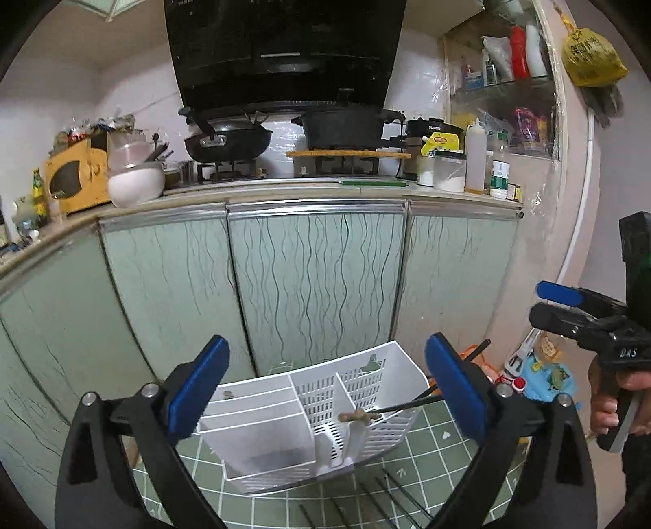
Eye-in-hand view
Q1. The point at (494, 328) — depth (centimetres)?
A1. 77.6 centimetres.

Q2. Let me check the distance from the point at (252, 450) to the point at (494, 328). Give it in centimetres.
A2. 92.4 centimetres.

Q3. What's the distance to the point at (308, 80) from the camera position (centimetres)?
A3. 78.9 centimetres.

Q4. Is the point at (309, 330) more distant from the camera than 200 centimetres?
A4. No.

